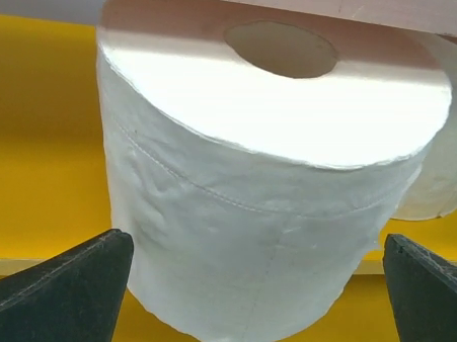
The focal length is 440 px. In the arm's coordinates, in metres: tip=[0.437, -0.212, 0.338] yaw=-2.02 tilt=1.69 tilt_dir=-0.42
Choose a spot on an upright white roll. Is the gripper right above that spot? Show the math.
Upright white roll: at (269, 176)
Spot straight below the gripper: (255, 241)
Offset right in the image ≈ -0.006 m (measured in the arm's xy plane; from this camera angle, the point appears right of the landing spot)
Offset up in the image ≈ -0.016 m (measured in the arm's xy plane; from this camera angle, the point appears above the landing spot)
Image right, in the arm's axes = (cos(yaw), sin(yaw)) = (cos(-2.02), sin(-2.02)) = (-0.434, -0.901)
Image up, in the arm's axes = (-sin(yaw), cos(yaw)) = (0.901, -0.434)
Move = offset right · image right + offset up · image up = -0.006 · (-0.434, -0.901) + (-0.016) · (0.901, -0.434) = (-0.012, 0.012) m
Target = tip + move = (0.437, -0.212) + (-0.012, 0.012) = (0.425, -0.200) m
Distance to move = √((-0.012)² + 0.012²) = 0.017 m
Lined up (within 0.02 m)? 0.017 < 0.02, so yes
